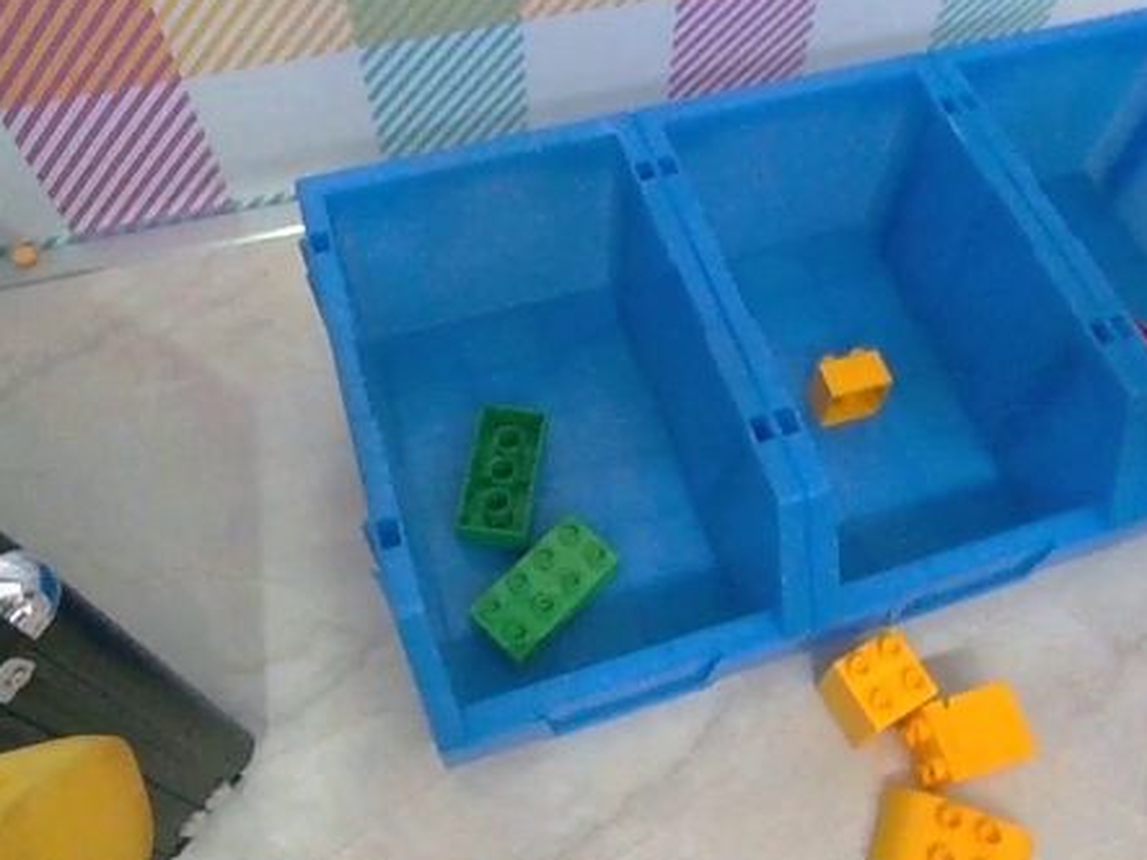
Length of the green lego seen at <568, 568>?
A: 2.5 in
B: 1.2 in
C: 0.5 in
A
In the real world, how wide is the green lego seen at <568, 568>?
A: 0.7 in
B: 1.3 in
B
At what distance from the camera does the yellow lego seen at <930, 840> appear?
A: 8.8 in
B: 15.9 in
B
